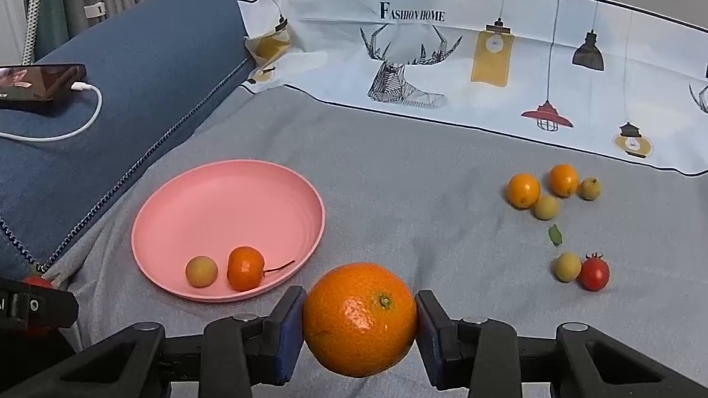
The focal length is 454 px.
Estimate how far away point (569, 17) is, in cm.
65.4
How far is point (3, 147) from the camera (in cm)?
32.2
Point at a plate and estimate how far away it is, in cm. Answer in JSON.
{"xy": [221, 204], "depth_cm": 47.7}
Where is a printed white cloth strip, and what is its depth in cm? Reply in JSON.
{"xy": [517, 71], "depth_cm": 69.6}
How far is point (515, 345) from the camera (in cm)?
8.4
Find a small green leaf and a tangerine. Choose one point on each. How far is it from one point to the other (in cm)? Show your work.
Small green leaf: at (554, 235), depth ≈ 45.4 cm
Tangerine: at (359, 319), depth ≈ 11.9 cm
Difference in the image plane ≈ 20.6 cm
Depth difference = 45.4 - 11.9 = 33.5 cm
Straight-line distance = √(difference in the image plane² + depth difference²) = √(20.6² + 33.5²) = 39.3 cm
